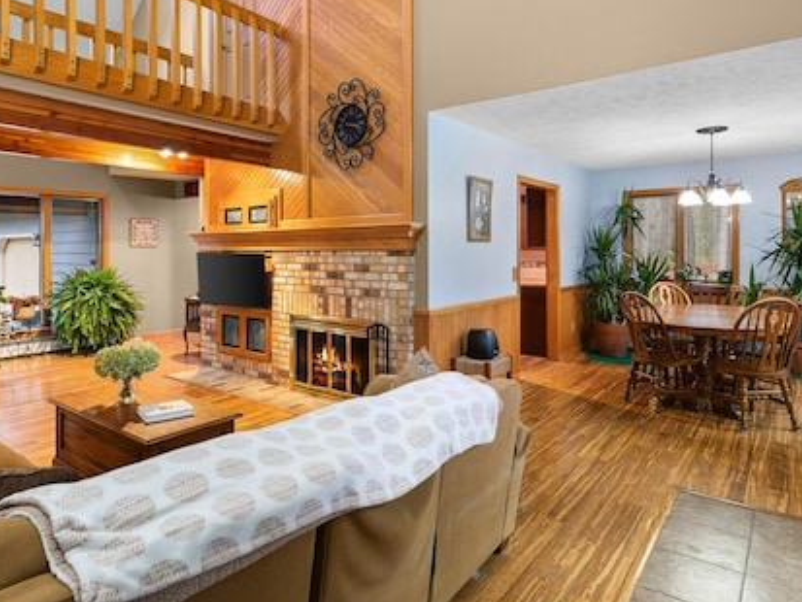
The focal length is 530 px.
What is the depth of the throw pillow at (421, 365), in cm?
222.7
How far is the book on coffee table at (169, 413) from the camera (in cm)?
275.9
